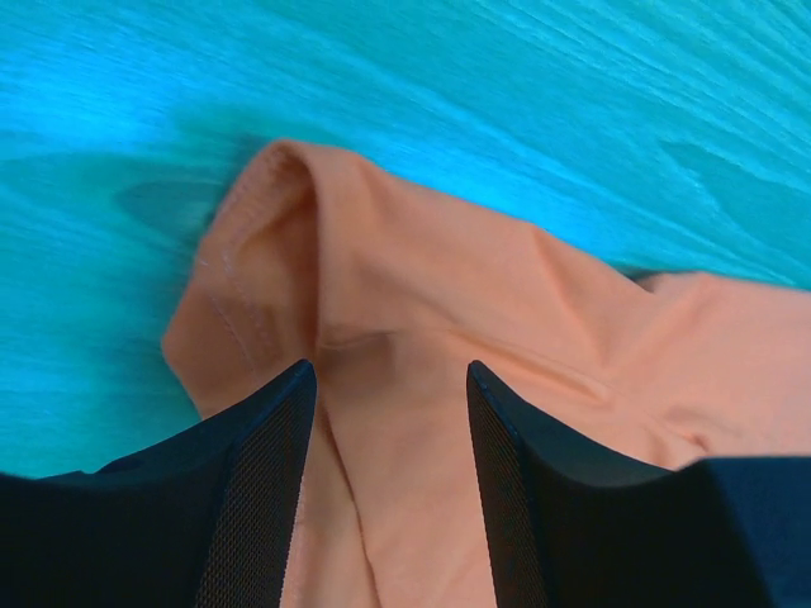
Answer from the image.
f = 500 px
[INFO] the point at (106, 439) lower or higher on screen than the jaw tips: Lower.
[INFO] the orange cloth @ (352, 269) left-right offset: Left 1 cm.
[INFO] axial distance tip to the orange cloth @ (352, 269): 3 cm.
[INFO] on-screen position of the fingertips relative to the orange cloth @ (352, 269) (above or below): Below.
